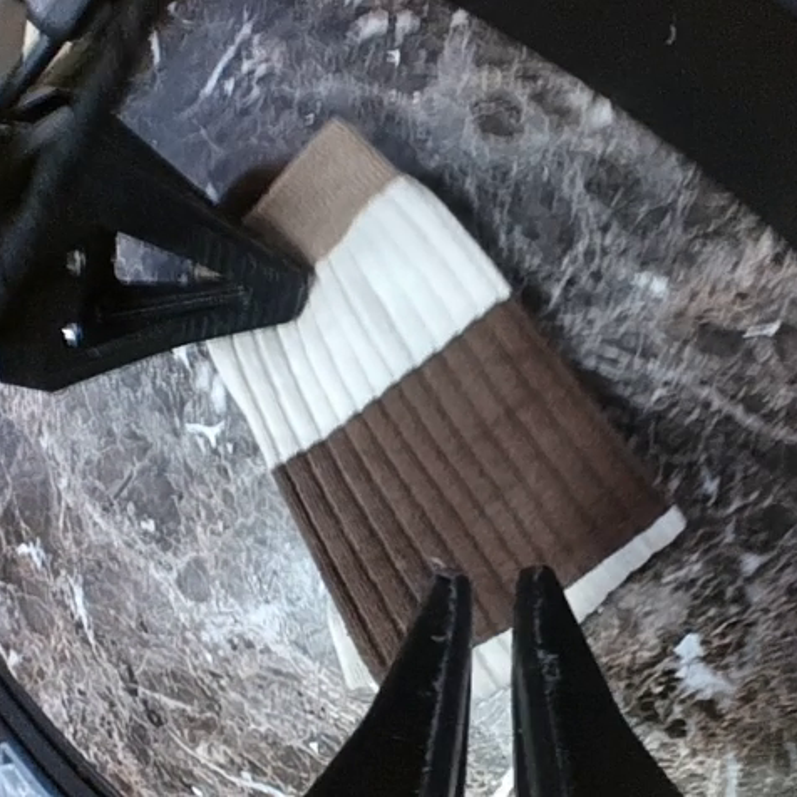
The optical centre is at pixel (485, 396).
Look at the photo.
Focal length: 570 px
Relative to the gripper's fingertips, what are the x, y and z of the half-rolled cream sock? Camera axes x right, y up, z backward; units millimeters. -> (-14, 19, -57)
